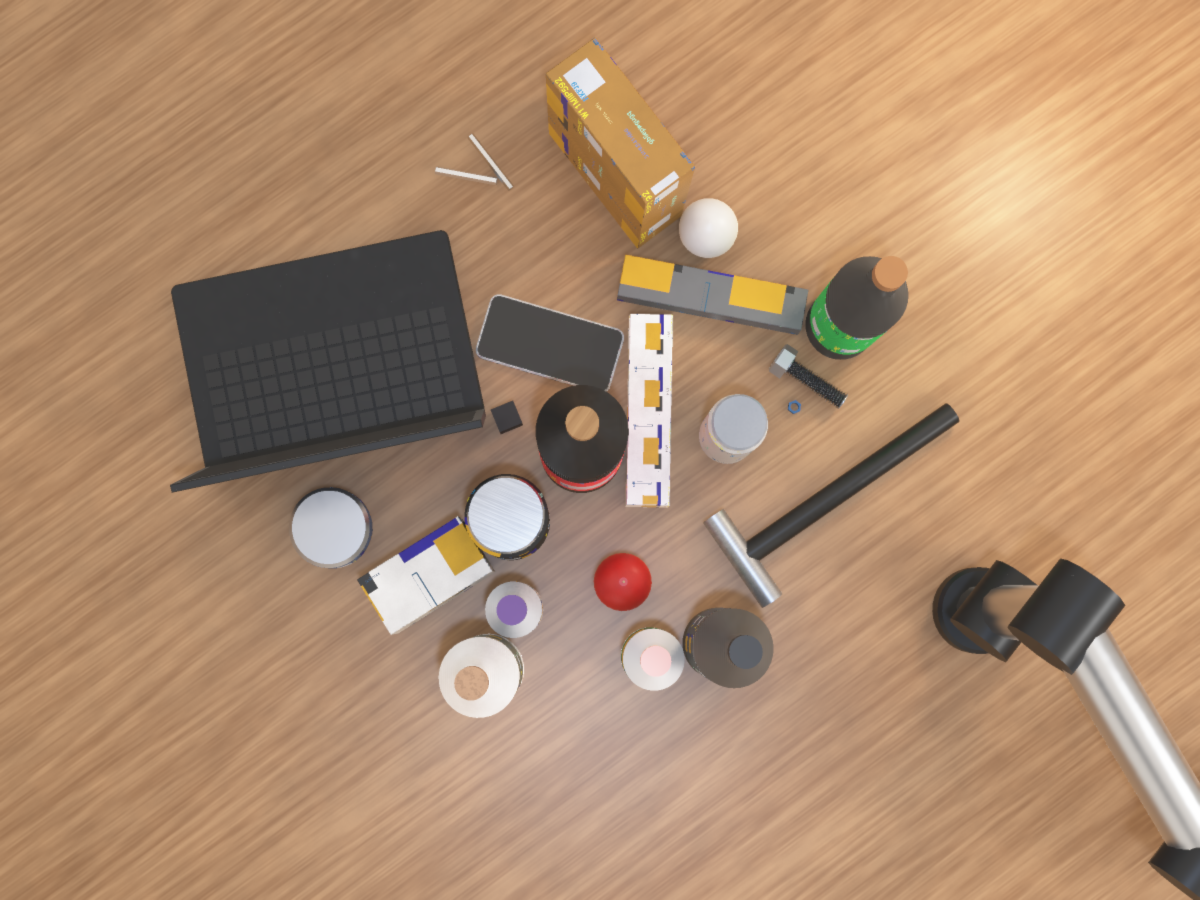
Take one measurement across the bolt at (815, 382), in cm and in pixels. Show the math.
True span: about 8.6 cm
Endpoints: (777, 357), (844, 401)
Span in the image = sqrt((844 - 777)^2 + (401 - 357)^2) = 80 px
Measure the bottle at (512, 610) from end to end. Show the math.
True span: about 5.7 cm
Endpoints: (485, 610), (542, 610)
Span in the image = 542 - 485 = 57 px
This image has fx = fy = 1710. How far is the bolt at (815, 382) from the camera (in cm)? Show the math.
Depth = focal length * true span / span in the image = 1710 * 8.6 / 80 = 183.8 cm
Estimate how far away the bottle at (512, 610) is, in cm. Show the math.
Depth = focal length * true span / span in the image = 1710 * 5.7 / 57 = 171.0 cm
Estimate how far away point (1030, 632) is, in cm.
146.9
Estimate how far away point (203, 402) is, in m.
1.822
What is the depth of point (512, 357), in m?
1.835
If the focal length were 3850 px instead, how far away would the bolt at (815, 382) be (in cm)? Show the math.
Depth = focal length * true span / span in the image = 3850 * 8.6 / 80 = 413.9 cm
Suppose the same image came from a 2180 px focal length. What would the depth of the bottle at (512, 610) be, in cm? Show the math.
Depth = focal length * true span / span in the image = 2180 * 5.7 / 57 = 218.0 cm
